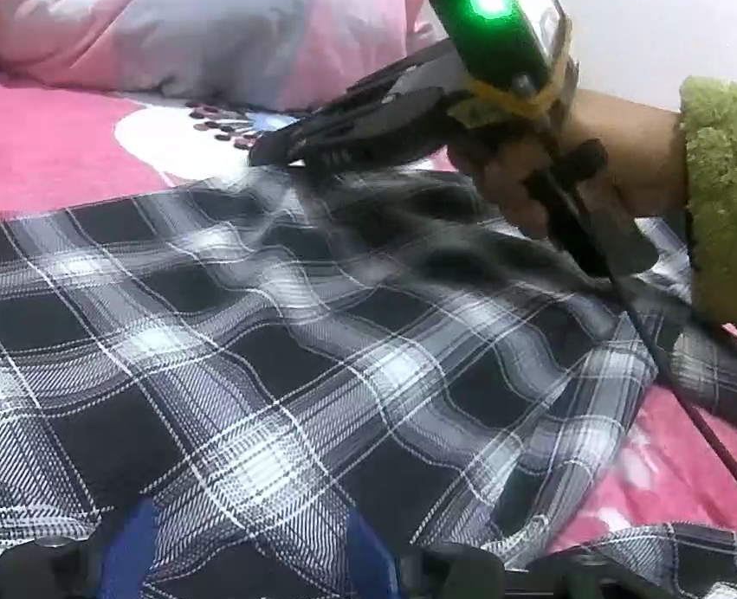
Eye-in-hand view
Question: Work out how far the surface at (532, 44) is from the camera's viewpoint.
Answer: 24.3 centimetres.

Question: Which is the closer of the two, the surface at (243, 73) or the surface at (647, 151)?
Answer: The surface at (647, 151).

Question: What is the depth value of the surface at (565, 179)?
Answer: 28.4 centimetres.

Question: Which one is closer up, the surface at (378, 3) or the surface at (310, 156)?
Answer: The surface at (310, 156).

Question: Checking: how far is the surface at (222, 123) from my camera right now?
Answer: 41.2 centimetres.

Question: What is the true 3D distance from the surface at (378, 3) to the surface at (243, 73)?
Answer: 13.2 centimetres.

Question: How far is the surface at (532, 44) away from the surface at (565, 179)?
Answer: 6.6 centimetres.

